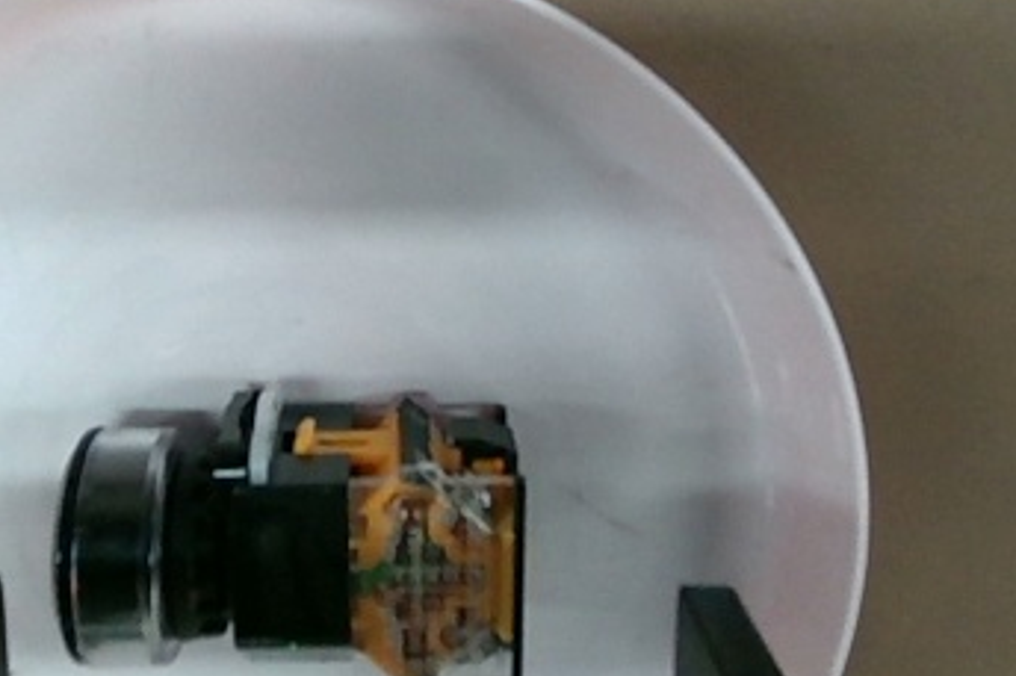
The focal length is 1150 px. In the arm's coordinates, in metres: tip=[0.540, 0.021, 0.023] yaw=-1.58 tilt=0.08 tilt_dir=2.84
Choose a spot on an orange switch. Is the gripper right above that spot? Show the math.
Orange switch: pixel (302, 544)
Going straight down, the gripper lands at: (351, 612)
Gap right in the picture ≈ -0.007 m
Gap up in the picture ≈ 0.012 m
Picture right, in the arm's axes = (cos(yaw), sin(yaw)) = (cos(-1.58), sin(-1.58)) = (-0.009, -1.000)
Picture up, in the arm's axes = (-sin(yaw), cos(yaw)) = (1.000, -0.009)
Move = gap right × picture right + gap up × picture up = -0.007 × (-0.009, -1.000) + 0.012 × (1.000, -0.009) = (0.012, 0.007) m
Goal = tip + move = (0.540, 0.021) + (0.012, 0.007) = (0.552, 0.028) m
Length of the move = √(0.012² + 0.007²) = 0.014 m
Lined up (within 0.02 m)? 0.014 < 0.02, so yes
